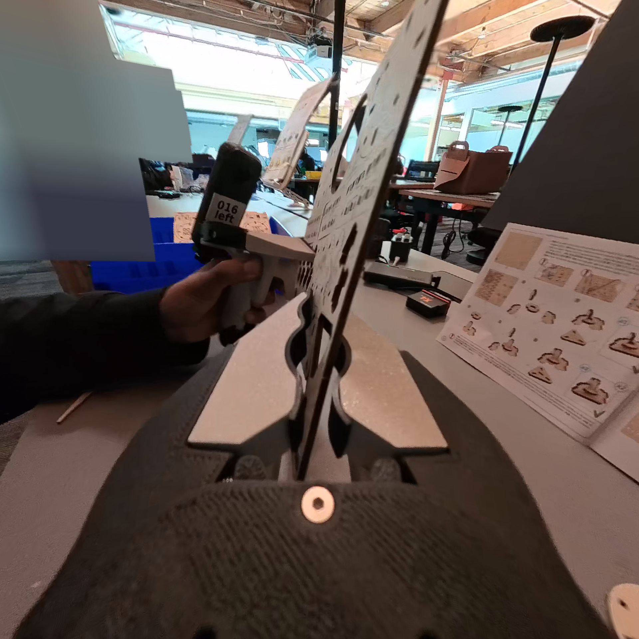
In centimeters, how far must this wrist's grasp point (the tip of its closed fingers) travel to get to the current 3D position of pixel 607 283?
27.5

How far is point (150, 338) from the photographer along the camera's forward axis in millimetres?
264

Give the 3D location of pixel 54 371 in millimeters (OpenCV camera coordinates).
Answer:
(-251, 49, 254)

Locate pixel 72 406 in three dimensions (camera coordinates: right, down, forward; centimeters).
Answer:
(-23.1, 8.1, 25.0)

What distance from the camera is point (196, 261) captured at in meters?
0.405

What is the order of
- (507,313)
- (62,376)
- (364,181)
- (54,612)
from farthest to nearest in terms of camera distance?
(507,313)
(62,376)
(364,181)
(54,612)

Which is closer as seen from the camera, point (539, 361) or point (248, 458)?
point (248, 458)

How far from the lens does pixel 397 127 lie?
8.2cm

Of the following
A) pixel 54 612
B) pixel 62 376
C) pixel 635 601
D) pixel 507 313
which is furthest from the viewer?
pixel 507 313

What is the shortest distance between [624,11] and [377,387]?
50.5 cm

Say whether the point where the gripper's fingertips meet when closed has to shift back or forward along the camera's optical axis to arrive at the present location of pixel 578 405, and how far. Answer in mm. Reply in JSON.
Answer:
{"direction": "forward", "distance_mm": 92}

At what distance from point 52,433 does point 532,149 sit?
0.589m

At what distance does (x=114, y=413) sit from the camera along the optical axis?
250 mm

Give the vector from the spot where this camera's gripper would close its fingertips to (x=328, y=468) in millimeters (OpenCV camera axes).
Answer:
(7, 133, 60)

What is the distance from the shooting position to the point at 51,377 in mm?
255

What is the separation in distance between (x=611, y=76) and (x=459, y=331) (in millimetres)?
306

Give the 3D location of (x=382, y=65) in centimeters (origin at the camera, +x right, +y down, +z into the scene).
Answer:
(2.9, -11.4, 12.1)

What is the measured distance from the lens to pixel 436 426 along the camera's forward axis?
0.224 feet

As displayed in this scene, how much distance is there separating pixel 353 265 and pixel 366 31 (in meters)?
7.274

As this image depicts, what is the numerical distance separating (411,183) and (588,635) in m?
2.790

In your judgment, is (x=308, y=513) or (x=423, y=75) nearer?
(x=308, y=513)

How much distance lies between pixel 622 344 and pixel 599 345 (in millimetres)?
14

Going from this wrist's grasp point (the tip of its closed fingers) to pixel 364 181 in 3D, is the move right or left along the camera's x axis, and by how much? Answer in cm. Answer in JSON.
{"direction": "right", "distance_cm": 1.7}

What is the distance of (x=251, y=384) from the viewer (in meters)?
0.080

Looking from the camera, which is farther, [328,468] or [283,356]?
[328,468]

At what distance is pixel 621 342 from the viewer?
0.228 m

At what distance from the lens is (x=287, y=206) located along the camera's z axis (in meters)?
1.267
